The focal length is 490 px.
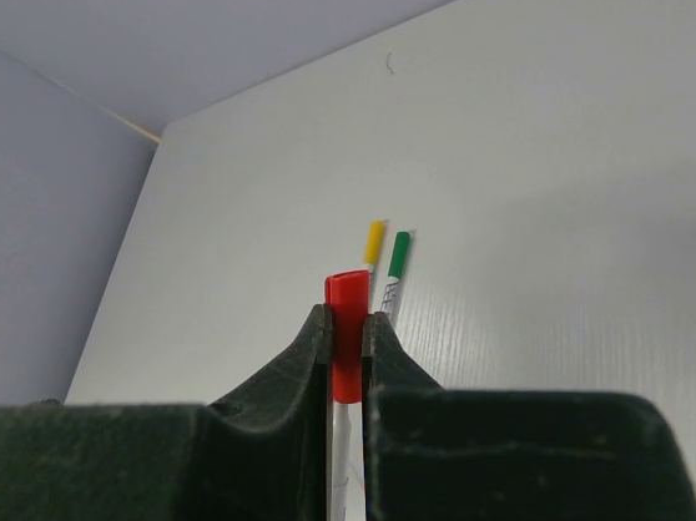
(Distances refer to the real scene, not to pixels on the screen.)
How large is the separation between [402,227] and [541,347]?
0.551ft

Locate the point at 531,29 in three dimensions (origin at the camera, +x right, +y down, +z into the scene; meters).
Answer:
(0.167, -0.210, 0.434)

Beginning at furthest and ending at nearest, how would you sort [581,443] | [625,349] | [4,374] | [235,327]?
[4,374], [235,327], [625,349], [581,443]

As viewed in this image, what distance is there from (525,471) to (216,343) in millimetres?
536

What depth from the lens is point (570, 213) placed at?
345mm

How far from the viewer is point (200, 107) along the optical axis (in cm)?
79.2

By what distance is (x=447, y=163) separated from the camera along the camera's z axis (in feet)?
1.428

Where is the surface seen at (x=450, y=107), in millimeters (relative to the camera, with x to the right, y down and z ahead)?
(98, -145, 459)

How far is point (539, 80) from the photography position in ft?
1.335

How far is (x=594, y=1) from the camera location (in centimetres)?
40.2

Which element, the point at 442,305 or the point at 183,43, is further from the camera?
the point at 183,43

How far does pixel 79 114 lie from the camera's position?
0.814 meters

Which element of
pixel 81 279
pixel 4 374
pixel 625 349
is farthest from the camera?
pixel 81 279

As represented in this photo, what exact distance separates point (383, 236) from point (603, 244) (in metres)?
0.190

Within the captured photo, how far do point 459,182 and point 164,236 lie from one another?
18.27 inches

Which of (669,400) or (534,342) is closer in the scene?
(669,400)

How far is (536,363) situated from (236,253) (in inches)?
14.79

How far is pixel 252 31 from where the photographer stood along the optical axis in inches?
24.32

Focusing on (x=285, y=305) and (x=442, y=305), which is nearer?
(x=442, y=305)

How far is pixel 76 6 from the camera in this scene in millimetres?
636

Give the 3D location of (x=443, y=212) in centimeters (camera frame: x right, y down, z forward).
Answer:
(8.2, -4.1, 41.7)

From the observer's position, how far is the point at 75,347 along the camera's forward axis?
77.7 cm

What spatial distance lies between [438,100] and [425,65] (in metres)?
0.056
